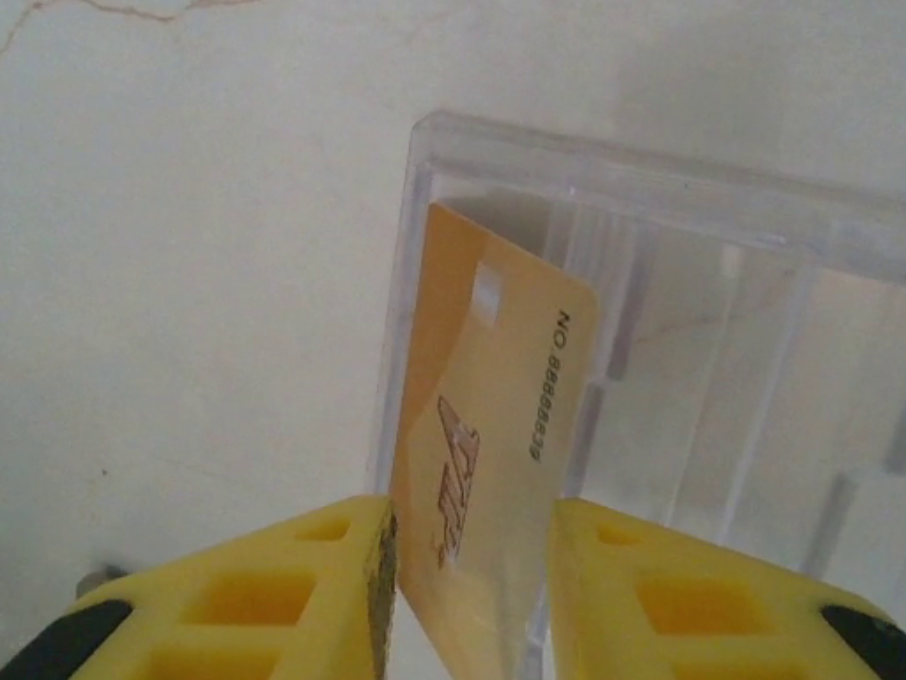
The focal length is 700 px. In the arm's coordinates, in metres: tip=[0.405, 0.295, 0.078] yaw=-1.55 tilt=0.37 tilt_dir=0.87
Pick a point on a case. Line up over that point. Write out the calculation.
Case: at (749, 333)
Going straight down, the gripper lands at: (548, 376)
Error right in the picture ~ 0.039 m
Error up in the picture ~ 0.013 m
Picture right, in the arm's axes = (cos(yaw), sin(yaw)) = (cos(-1.55), sin(-1.55)) = (0.021, -1.000)
Picture up, in the arm's axes = (-sin(yaw), cos(yaw)) = (1.000, 0.021)
Move = error right * picture right + error up * picture up = 0.039 * (0.021, -1.000) + 0.013 * (1.000, 0.021) = (0.014, -0.039) m
Goal = tip + move = (0.405, 0.295) + (0.014, -0.039) = (0.419, 0.256) m
Length of the move = sqrt(0.014**2 + (-0.039)**2) = 0.041 m
Lined up to begin with (within 0.02 m)? 0.041 >= 0.02, so no
